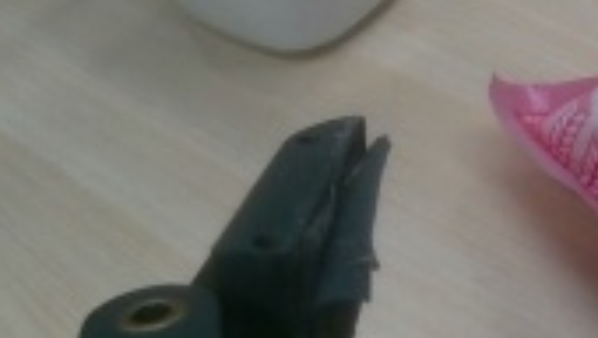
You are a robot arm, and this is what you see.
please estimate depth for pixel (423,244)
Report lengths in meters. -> 0.192 m
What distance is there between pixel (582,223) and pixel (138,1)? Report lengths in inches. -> 7.1 in
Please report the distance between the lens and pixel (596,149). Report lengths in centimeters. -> 16.9 cm
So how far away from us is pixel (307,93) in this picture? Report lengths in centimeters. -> 23.7 cm
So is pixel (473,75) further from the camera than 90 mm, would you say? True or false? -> True
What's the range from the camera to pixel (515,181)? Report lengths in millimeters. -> 197 mm
